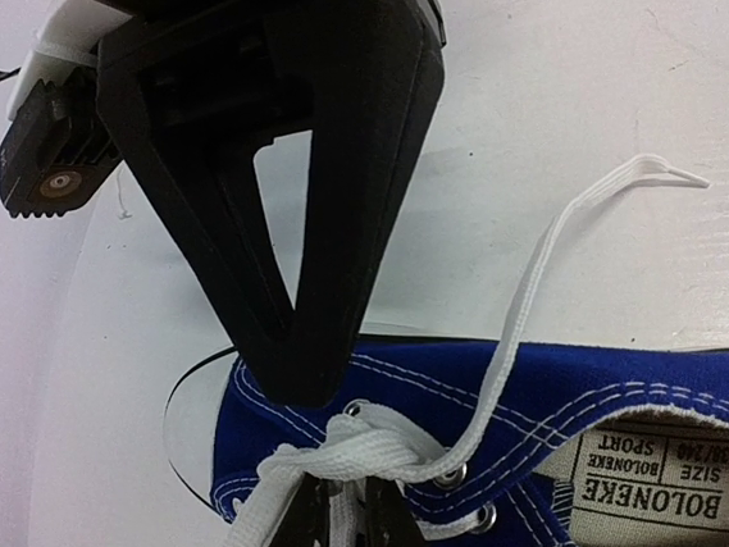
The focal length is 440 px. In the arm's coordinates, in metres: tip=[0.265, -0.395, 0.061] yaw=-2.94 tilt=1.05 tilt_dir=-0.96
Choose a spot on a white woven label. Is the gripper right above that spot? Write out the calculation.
White woven label: pixel (663, 470)
Where the gripper would land: (353, 479)
Gap right in the image ≈ 0.070 m
Gap up in the image ≈ -0.008 m (measured in the arm's xy plane; from this camera angle, the point appears above the landing spot)
Image right, in the arm's axes = (cos(yaw), sin(yaw)) = (cos(-2.94), sin(-2.94)) = (-0.980, -0.200)
Image up, in the arm's axes = (-sin(yaw), cos(yaw)) = (0.200, -0.980)
Move = gap right × image right + gap up × image up = 0.070 × (-0.980, -0.200) + (-0.008) × (0.200, -0.980) = (-0.070, -0.006) m
Goal = tip + move = (0.265, -0.395) + (-0.070, -0.006) = (0.195, -0.401) m
Length of the move = √((-0.070)² + (-0.006)²) = 0.070 m
Lined up (within 0.02 m)? 0.070 ≥ 0.02, so no
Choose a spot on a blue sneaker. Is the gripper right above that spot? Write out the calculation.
Blue sneaker: pixel (192, 401)
Where the gripper would land: (353, 479)
Gap right in the image ≈ -0.094 m
Gap up in the image ≈ 0.026 m
Image right, in the arm's axes = (cos(yaw), sin(yaw)) = (cos(-2.94), sin(-2.94)) = (-0.980, -0.200)
Image up, in the arm's axes = (-sin(yaw), cos(yaw)) = (0.200, -0.980)
Move = gap right × image right + gap up × image up = -0.094 × (-0.980, -0.200) + 0.026 × (0.200, -0.980) = (0.097, -0.007) m
Goal = tip + move = (0.265, -0.395) + (0.097, -0.007) = (0.362, -0.402) m
Length of the move = √(0.097² + (-0.007)²) = 0.097 m
Lined up (within 0.02 m)? 0.097 ≥ 0.02, so no
